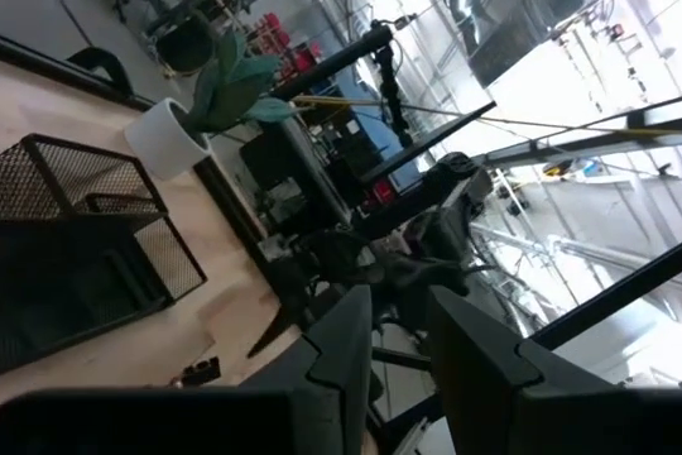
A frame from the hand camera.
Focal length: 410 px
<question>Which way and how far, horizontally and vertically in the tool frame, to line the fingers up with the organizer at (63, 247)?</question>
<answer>It's 219 mm to the left and 51 mm down.</answer>
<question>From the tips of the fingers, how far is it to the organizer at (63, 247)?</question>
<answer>Close to 278 mm.</answer>
